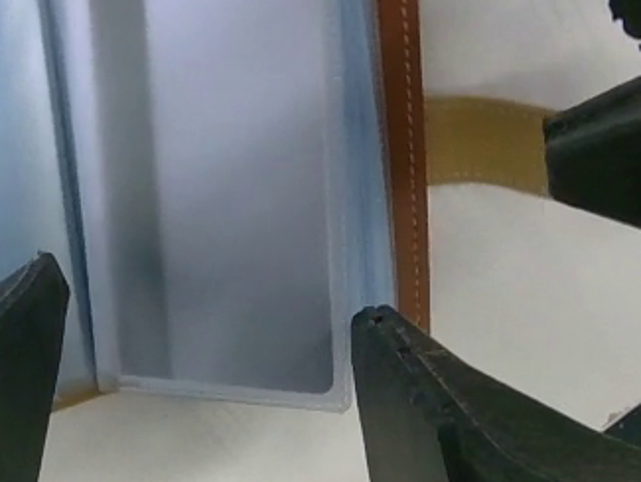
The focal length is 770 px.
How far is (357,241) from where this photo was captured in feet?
0.514

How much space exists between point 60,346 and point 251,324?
3.9cm

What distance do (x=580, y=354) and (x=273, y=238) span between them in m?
0.104

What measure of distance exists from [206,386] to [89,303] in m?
0.031

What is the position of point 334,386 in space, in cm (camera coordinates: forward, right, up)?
(15.3, 0.2, -2.8)

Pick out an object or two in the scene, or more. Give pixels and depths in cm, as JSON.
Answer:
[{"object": "card holder", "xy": [24, 149], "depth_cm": 15.1}]

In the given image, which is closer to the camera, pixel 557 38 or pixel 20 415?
pixel 20 415

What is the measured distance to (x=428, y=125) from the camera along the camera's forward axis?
187 mm

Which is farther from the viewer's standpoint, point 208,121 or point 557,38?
point 557,38

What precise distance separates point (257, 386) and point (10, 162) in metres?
0.067

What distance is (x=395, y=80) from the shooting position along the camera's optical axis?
0.178 m

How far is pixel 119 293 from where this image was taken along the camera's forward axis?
15.9 centimetres

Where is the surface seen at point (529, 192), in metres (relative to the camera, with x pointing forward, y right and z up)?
(0.199, 0.051, 0.012)

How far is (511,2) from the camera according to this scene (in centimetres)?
18.8

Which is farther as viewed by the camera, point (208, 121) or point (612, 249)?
point (612, 249)

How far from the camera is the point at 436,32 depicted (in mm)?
184

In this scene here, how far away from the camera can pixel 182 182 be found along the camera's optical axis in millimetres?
151

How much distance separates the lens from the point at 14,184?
15.1 centimetres
